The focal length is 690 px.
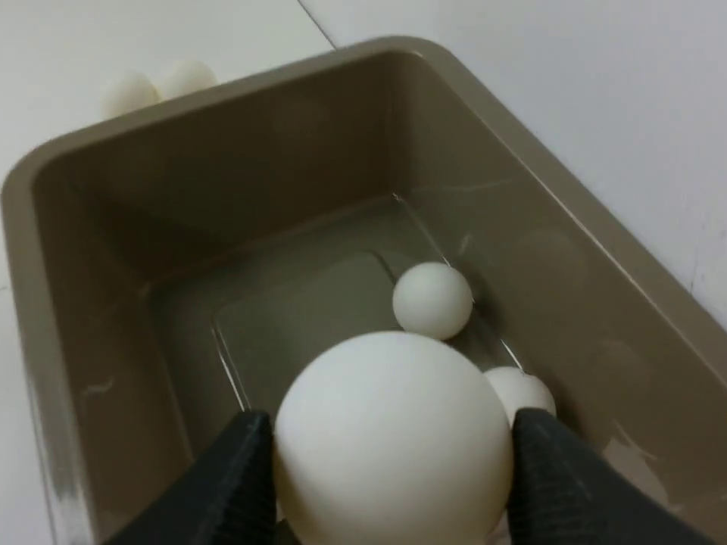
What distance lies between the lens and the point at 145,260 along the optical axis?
0.378 metres

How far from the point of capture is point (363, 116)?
0.375 metres

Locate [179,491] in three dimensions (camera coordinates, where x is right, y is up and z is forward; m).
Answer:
(-0.024, -0.028, 0.089)

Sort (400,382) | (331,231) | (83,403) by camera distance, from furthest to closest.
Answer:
(331,231) > (83,403) > (400,382)

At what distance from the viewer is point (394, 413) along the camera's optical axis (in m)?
0.101

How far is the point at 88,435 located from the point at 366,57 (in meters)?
0.225

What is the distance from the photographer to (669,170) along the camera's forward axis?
27.5 cm

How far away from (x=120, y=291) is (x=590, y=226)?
232 mm

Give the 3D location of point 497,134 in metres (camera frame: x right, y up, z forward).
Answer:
(0.062, 0.063, 0.315)

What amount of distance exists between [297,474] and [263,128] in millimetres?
278

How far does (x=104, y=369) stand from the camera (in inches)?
11.08

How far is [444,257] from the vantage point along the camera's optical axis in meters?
0.399

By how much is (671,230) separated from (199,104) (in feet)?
0.735

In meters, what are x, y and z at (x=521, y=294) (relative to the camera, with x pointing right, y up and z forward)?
(0.078, -0.011, 0.339)

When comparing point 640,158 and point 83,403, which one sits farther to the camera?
point 640,158

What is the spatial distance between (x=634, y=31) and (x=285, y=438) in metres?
0.231

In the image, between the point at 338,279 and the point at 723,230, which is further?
the point at 338,279

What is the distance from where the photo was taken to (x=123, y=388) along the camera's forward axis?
29.2cm

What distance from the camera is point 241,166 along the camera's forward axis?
1.204 feet

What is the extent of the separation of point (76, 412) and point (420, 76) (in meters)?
0.229

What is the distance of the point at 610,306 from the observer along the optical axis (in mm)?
278

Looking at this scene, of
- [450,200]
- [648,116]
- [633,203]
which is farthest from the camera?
[450,200]

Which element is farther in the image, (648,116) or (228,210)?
(228,210)
